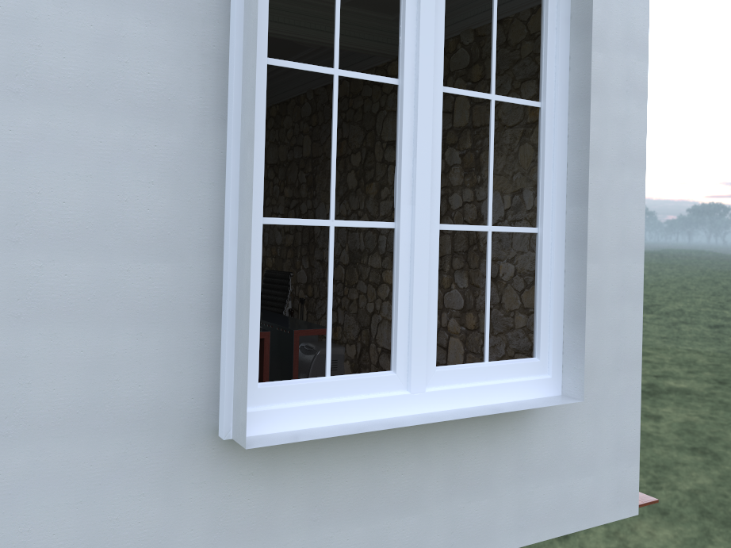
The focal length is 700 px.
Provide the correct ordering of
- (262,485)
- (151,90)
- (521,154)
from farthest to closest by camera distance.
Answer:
1. (521,154)
2. (262,485)
3. (151,90)

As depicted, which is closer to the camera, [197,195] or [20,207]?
[20,207]

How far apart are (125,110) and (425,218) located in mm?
1138

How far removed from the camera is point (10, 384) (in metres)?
2.14

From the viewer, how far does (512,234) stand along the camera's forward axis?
4.35 m

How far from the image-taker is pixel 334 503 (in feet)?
8.93

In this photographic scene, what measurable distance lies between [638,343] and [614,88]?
1.28 meters

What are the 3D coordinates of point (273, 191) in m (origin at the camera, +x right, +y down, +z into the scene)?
(-1.00, -0.90, 7.68)

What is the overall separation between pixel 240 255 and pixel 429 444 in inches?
46.9

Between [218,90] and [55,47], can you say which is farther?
[218,90]

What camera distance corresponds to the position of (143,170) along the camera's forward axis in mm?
2287

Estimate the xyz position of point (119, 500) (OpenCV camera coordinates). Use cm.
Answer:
(-79, 72, 232)

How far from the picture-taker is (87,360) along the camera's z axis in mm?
2244

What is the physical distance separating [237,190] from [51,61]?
68cm

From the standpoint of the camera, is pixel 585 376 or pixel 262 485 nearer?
pixel 262 485

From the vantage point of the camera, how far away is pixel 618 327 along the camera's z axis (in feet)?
11.4

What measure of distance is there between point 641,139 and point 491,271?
4.50ft

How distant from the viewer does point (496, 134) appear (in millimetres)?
4469

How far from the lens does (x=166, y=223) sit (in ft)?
7.66

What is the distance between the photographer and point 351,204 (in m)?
6.16

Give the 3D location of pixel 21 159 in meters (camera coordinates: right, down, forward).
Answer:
(-1.03, -0.34, 2.11)

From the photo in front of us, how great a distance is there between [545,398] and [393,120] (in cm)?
311

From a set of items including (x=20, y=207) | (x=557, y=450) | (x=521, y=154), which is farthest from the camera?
(x=521, y=154)
